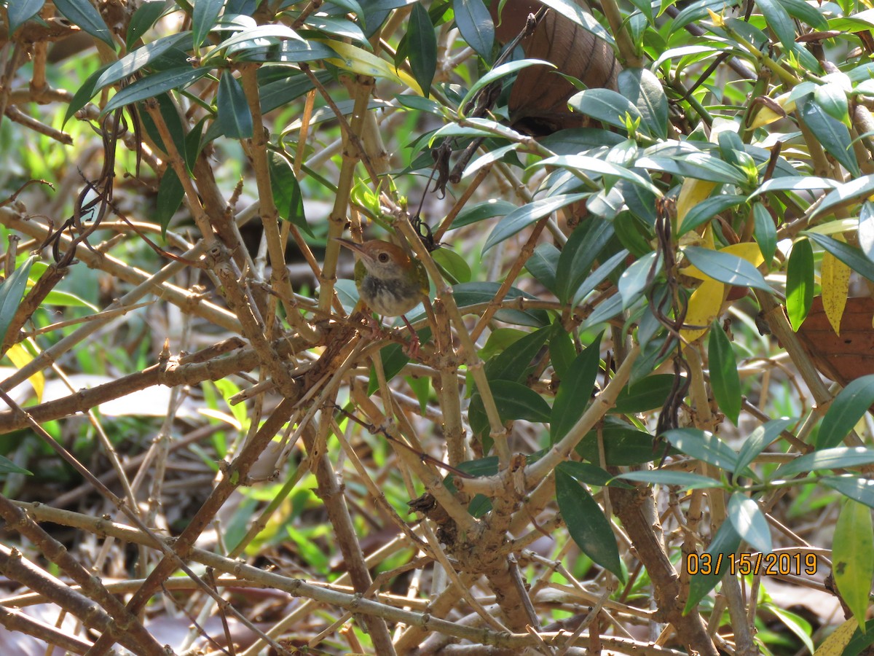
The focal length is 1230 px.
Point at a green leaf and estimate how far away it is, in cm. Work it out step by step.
Location: (597, 170)
Edge pixels: (534, 162), (660, 191)
Apparent size = √((660 - 534)² + (191 - 162)²) = 129 px
Actual size ≈ 7.1 cm
Distance from the camera = focal length · actual size / apparent size = 1230 · 7.1 / 129 = 67.7 cm
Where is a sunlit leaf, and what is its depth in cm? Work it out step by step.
Location: (586, 523)
Edge pixels: (556, 469), (620, 580)
Apparent size = √((620 - 556)² + (580 - 469)²) = 128 px
Actual size ≈ 8.8 cm
Distance from the camera = focal length · actual size / apparent size = 1230 · 8.8 / 128 = 84.6 cm
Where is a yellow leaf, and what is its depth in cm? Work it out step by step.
Location: (713, 289)
Edge pixels: (682, 336), (746, 241)
Apparent size = √((746 - 682)² + (336 - 241)²) = 115 px
Actual size ≈ 7.1 cm
Distance from the camera = focal length · actual size / apparent size = 1230 · 7.1 / 115 = 75.9 cm
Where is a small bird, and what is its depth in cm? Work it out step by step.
Location: (389, 280)
Edge pixels: (347, 239), (418, 351)
Apparent size = √((418 - 347)² + (351 - 239)²) = 133 px
Actual size ≈ 9.5 cm
Distance from the camera = focal length · actual size / apparent size = 1230 · 9.5 / 133 = 87.9 cm
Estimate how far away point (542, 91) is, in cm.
92.5
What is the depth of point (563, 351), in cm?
89.4
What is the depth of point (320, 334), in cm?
90.8
